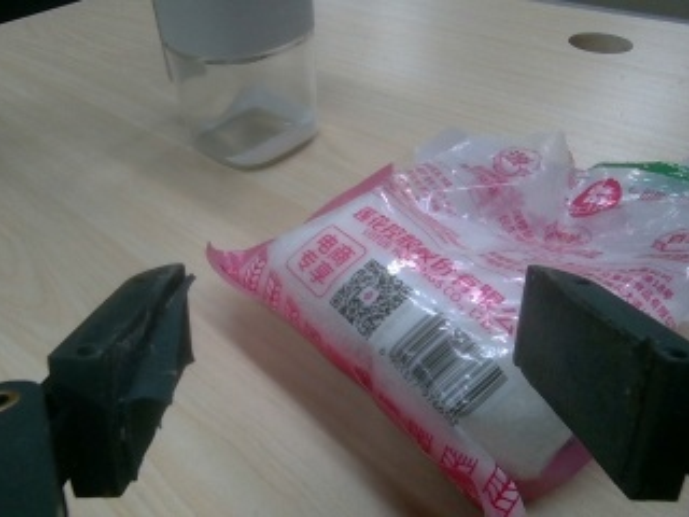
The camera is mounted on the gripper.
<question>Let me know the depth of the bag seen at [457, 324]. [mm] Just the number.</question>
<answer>139</answer>
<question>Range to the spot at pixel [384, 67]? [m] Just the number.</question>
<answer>0.388</answer>
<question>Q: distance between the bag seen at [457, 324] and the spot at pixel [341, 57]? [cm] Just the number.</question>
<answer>33.4</answer>
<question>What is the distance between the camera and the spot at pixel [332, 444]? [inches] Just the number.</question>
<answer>6.4</answer>
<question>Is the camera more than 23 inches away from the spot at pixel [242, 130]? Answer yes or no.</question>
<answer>no</answer>
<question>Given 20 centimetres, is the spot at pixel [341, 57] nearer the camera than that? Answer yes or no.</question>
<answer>no</answer>
